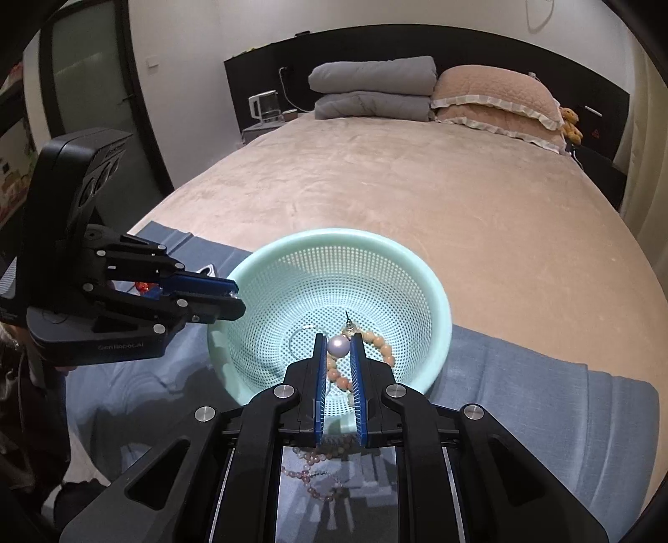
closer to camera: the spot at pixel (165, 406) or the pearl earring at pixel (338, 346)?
The pearl earring at pixel (338, 346)
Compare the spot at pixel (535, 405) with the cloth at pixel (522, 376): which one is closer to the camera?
The spot at pixel (535, 405)
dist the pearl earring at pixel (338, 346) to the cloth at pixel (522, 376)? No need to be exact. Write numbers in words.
Twenty-three centimetres
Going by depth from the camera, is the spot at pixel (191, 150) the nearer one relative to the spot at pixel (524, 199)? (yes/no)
No
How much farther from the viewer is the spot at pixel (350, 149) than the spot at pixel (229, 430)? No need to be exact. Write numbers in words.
Sixty-four centimetres
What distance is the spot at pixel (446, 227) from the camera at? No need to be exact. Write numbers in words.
Thirty-nine centimetres
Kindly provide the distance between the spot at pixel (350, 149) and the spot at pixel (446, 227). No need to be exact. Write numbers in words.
Forty-five centimetres
